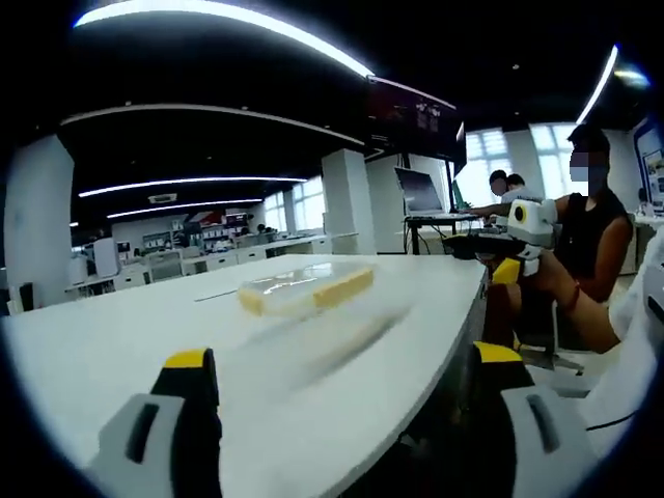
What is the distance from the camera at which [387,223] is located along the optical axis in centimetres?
488.9

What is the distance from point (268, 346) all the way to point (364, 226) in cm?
433.4

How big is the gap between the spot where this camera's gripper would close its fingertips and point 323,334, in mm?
175

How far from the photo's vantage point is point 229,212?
5.54 meters

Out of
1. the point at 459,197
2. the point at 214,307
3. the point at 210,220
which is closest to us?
the point at 214,307

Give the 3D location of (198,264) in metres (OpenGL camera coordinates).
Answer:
(-1.714, -0.196, -2.303)

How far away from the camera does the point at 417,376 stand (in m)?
0.17

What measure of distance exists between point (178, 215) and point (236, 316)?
6.35 meters

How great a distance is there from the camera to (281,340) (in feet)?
0.90

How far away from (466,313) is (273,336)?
283 millimetres

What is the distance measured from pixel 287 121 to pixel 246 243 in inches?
90.54

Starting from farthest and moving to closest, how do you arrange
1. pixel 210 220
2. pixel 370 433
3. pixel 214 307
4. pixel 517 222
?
pixel 210 220 → pixel 214 307 → pixel 517 222 → pixel 370 433

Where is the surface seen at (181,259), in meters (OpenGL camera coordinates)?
(-1.637, -0.123, -1.860)

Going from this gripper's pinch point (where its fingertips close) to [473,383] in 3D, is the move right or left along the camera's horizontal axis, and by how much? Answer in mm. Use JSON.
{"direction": "right", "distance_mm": 55}

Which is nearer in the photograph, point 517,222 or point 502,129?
point 517,222

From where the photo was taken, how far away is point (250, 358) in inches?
9.02

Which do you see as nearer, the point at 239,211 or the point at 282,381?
the point at 282,381

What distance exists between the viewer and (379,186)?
492.8cm

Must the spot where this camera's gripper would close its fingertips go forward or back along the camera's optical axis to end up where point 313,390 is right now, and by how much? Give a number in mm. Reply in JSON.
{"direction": "forward", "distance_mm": 45}

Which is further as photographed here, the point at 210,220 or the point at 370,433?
the point at 210,220

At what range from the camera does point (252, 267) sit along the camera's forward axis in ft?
3.34

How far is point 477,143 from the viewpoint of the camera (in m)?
3.45

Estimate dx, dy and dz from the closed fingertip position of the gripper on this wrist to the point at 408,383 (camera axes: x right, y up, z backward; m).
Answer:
(0.065, -0.070, -0.037)

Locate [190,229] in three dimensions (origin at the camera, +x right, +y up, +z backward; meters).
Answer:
(-3.937, 0.488, -4.880)

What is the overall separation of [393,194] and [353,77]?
9.567 ft

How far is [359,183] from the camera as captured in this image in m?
4.51

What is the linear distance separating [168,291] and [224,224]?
5177mm
